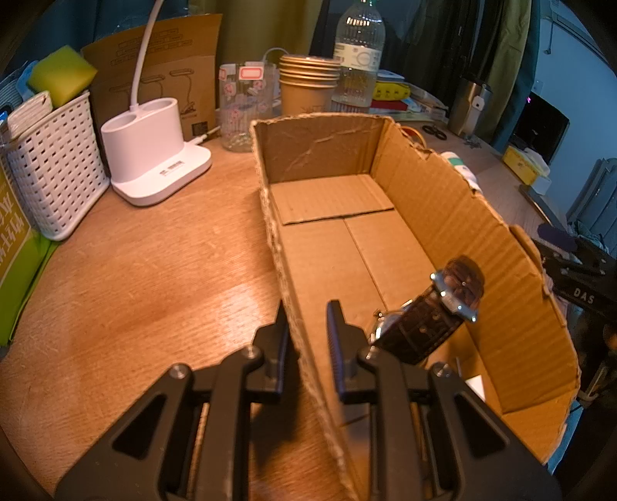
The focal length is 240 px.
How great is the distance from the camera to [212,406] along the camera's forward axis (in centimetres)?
5.1

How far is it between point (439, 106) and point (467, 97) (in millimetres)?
105

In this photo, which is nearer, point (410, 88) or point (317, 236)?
point (317, 236)

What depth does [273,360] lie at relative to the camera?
2.97 inches

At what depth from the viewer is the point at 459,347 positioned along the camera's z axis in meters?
0.124

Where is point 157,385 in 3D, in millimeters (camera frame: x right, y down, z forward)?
(-47, 43, 55)

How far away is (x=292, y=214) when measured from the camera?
187mm

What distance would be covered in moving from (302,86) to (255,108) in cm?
5.8

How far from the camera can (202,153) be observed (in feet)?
0.731

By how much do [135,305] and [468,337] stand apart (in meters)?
0.226

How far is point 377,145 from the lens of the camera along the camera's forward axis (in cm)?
20.8

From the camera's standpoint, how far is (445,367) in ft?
0.215

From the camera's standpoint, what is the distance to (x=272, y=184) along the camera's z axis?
21.0 centimetres

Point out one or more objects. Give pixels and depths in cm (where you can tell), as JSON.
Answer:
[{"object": "brown-strap wristwatch", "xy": [432, 316], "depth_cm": 7.7}, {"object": "open cardboard box", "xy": [285, 270]}]

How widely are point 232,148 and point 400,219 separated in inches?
7.84

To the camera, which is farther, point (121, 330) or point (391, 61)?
point (391, 61)

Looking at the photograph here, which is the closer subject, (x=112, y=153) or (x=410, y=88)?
(x=112, y=153)

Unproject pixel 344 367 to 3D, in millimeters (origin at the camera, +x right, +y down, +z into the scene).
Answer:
(13, 41, 74)
